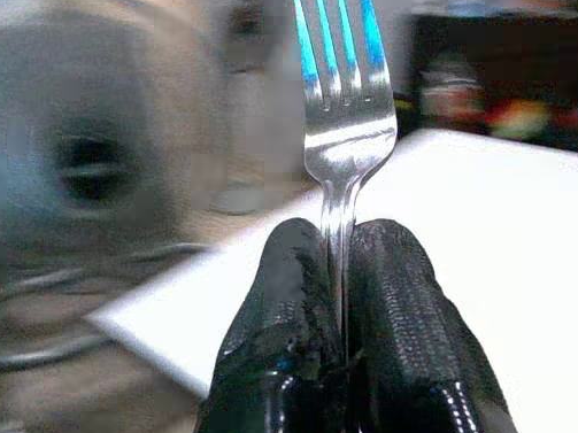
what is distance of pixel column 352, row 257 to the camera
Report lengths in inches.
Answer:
3.3 inches
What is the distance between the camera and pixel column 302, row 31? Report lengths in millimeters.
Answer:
128 millimeters
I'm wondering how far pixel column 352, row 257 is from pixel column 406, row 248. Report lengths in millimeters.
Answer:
10 millimeters
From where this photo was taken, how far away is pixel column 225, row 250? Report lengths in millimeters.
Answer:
429 millimeters
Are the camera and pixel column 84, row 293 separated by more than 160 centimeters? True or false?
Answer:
false
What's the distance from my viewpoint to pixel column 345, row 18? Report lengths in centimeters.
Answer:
12.5 centimeters
